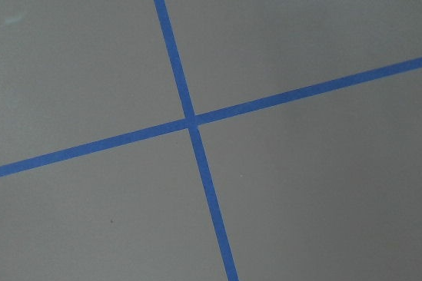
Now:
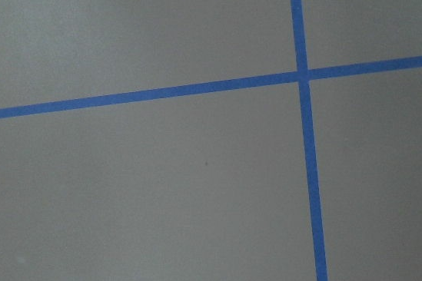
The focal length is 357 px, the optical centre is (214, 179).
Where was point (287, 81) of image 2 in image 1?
[177, 129]
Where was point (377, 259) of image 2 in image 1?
out of view
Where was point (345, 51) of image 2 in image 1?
[227, 94]
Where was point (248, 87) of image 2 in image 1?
[141, 139]
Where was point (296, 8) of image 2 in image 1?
[174, 58]
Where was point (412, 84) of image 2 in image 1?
[292, 117]
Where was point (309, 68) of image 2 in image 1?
[196, 114]
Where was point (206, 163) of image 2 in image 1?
[111, 221]
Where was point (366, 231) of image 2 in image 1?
[275, 260]
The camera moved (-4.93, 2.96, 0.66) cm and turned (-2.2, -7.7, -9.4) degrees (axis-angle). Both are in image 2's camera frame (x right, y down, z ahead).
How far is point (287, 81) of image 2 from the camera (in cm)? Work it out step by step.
Same point in image 1: (177, 129)
Lens distortion: small
Without the rotation = (177, 129) rotated by (2.2, 7.7, 9.4) degrees = (235, 114)
Parallax in x = 235 - 287 = -52 px
Pixels from centre = 235 - 214 = 21 px
Depth = (focal length * move right - pixels from centre * move ahead) / parallax = (357 * (-4.93) - 21 * 0.66) / (-52) = (-1760.01 - 13.86) / (-52) = -1773.87 / (-52) = 34.1 cm
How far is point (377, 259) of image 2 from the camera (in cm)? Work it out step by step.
Same point in image 1: out of view, so can't triangulate
Depth ~ 33.4 cm
